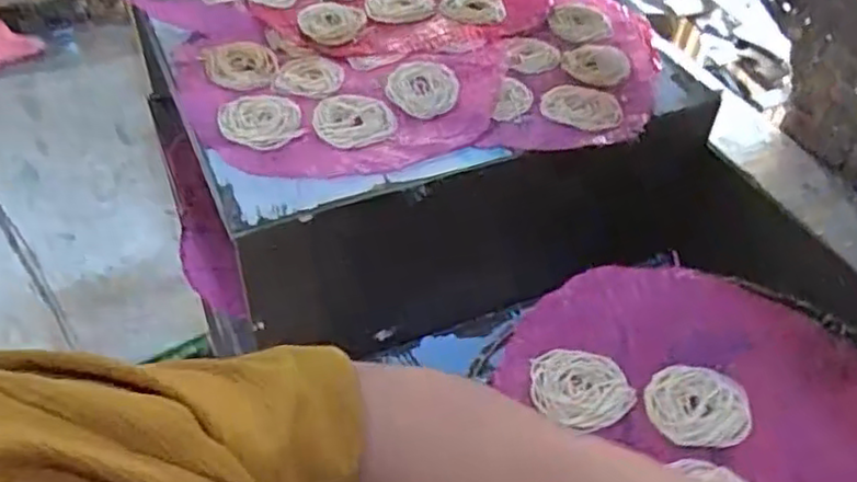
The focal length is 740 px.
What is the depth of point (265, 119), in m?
0.708
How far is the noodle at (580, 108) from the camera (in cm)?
75.6
